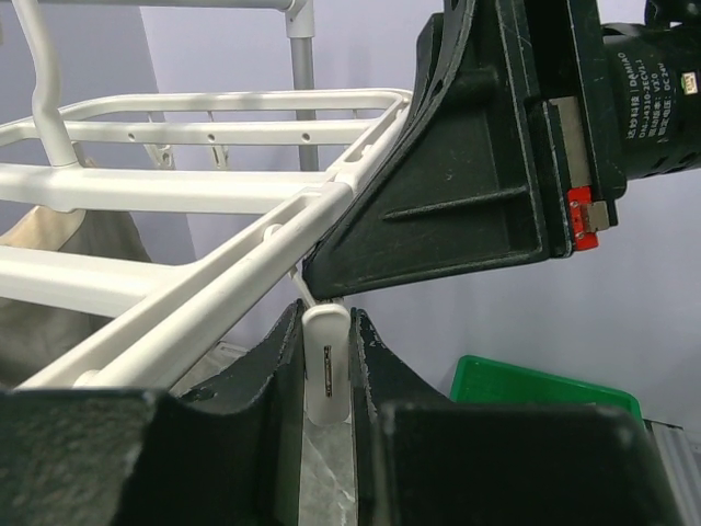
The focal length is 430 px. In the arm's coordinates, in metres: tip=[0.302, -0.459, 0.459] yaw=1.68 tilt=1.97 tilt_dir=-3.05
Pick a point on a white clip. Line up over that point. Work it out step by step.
White clip: pixel (326, 373)
Spot straight below the gripper: (332, 316)
Gap right in the image: about 0.000 m
Gap up in the image: about -0.024 m
Image right, in the arm's axes = (cos(yaw), sin(yaw)) = (cos(1.68), sin(1.68)) = (-0.109, 0.994)
Image up, in the arm's axes = (-sin(yaw), cos(yaw)) = (-0.994, -0.109)
Move = gap right * image right + gap up * image up = 0.000 * (-0.109, 0.994) + (-0.024) * (-0.994, -0.109) = (0.024, 0.003) m
Target = tip + move = (0.302, -0.459) + (0.024, 0.003) = (0.326, -0.456) m
Distance to move = sqrt(0.024^2 + 0.003^2) = 0.024 m
Lined up before the move (within 0.02 m)? 0.024 >= 0.02, so no
